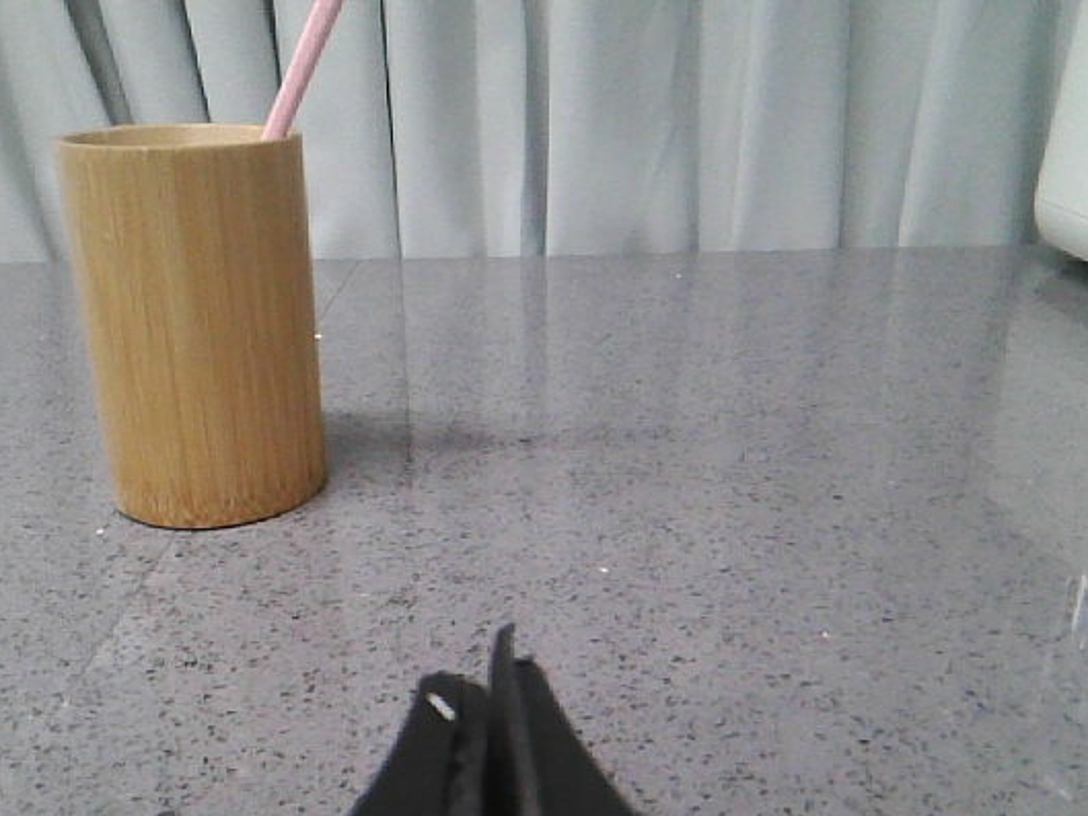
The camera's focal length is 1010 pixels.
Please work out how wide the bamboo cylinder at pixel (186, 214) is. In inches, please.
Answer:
3.0 inches.
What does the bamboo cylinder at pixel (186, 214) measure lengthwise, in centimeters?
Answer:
15.1 centimeters.
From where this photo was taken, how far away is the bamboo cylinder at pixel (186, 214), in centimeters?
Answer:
31.9 centimeters.
